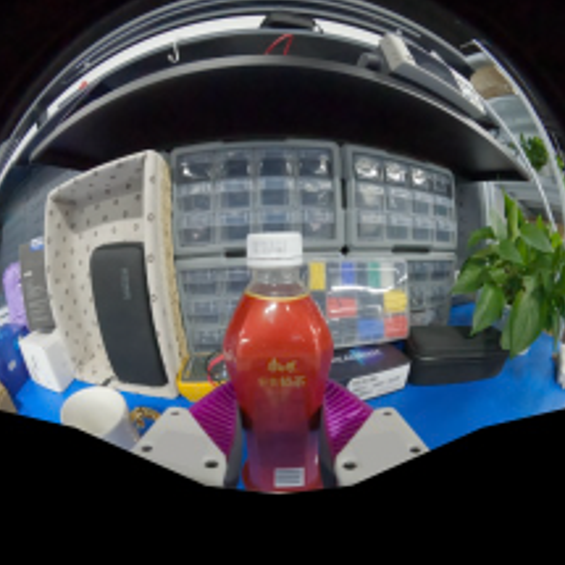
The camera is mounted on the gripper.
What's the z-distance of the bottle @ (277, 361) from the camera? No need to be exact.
Roughly 0.09 meters.

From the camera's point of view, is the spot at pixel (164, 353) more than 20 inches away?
No

